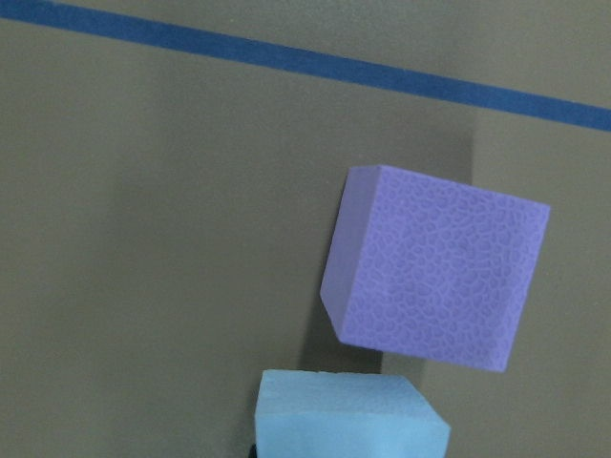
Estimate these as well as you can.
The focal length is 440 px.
Query: Which side of the blue block at pixel (312, 414), left or right as the camera sees it, would you poke so that it slides farther from the purple block at pixel (431, 261)?
Result: Right.
Query: Someone meant to say 'the right one' of the blue block at pixel (312, 414) and the purple block at pixel (431, 261), as the camera sees them, but said 'the left one' by mistake. Which did they intend, the purple block at pixel (431, 261) or the blue block at pixel (312, 414)?
Result: The purple block.
